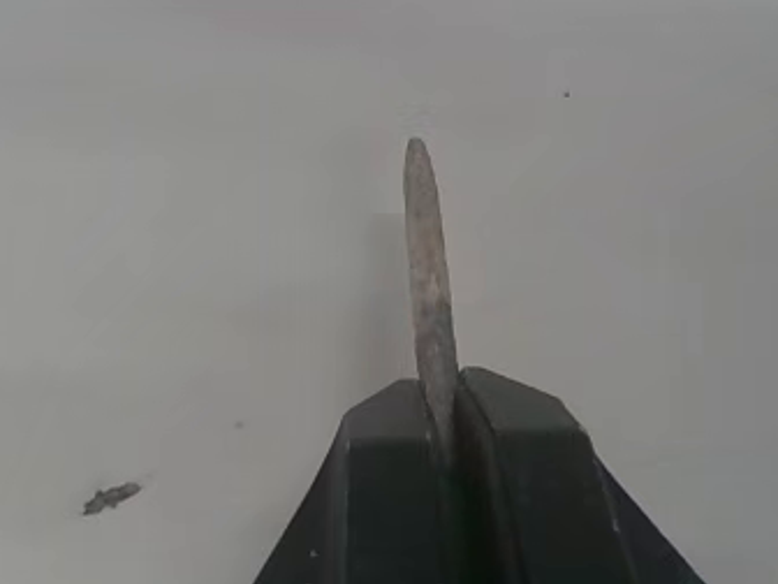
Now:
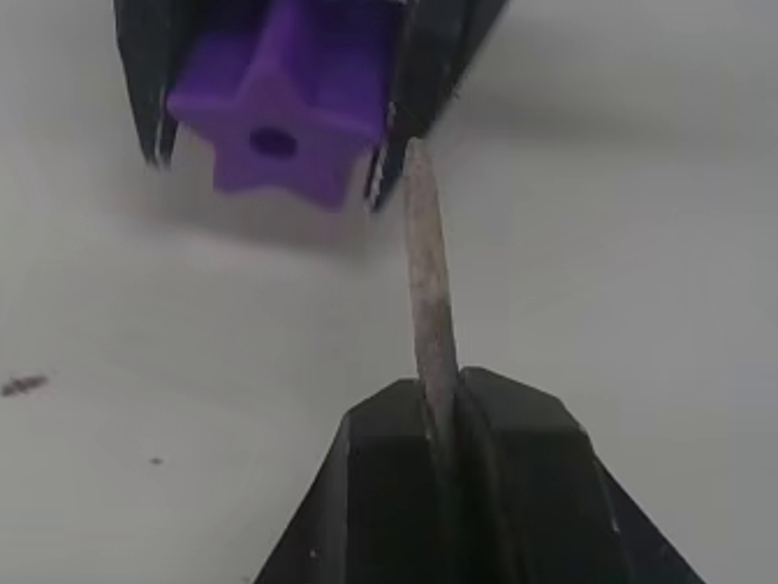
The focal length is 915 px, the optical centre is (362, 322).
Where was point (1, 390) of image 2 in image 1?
[84, 506]
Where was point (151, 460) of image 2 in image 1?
hidden
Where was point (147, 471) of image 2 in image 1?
out of view
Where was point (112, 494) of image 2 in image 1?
out of view
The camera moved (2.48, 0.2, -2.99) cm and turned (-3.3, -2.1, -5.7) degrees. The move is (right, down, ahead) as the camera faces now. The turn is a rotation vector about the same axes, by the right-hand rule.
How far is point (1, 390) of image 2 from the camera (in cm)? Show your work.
Same point in image 1: (84, 506)
Lens distortion: small
Corrected for the turn = (84, 506) rotated by (3.3, 2.1, 5.7) degrees = (109, 424)
Parallax in x = 109 − 1 = 108 px
Pixels from centre = 109 − 362 = -253 px
Depth = (focal length × move right − pixels from centre × move ahead) ÷ parallax = (915 × 2.48 − (-253) × (-2.99)) ÷ 108 = (2269.2 − 756.47) ÷ 108 = 1512.73 ÷ 108 = 14.0 cm
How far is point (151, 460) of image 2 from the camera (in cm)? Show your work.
Same point in image 1: hidden, so can't triangulate
Depth ≈ 13.6 cm
